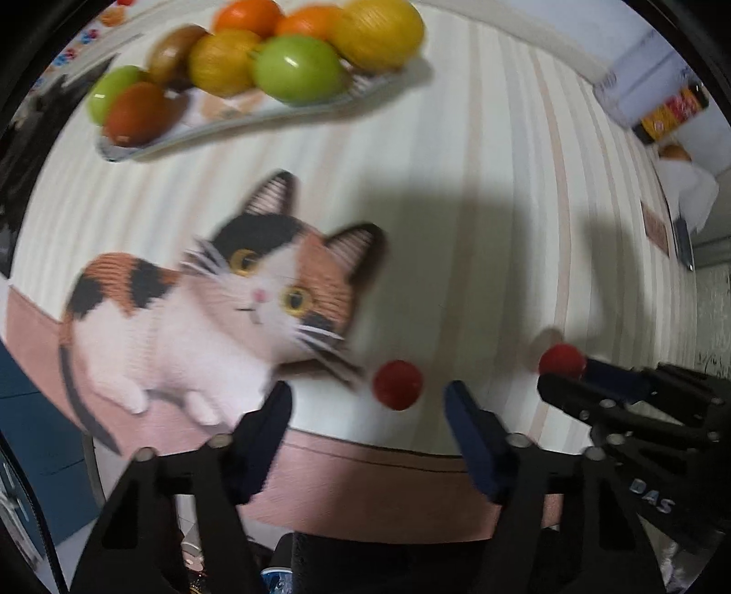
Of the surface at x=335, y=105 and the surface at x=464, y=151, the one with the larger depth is the surface at x=464, y=151.
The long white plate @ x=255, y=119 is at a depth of 14.1 cm.
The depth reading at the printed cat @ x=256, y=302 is 15.3 cm.
